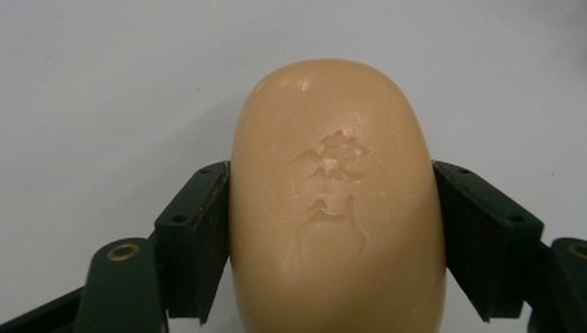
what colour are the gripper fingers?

Black or very dark green

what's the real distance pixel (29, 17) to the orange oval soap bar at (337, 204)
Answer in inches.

About 8.1 inches, straight-line.

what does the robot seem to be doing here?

Gripping or picking up a soap bar

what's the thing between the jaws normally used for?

It looks like a bar of soap, used for washing hands or the body.

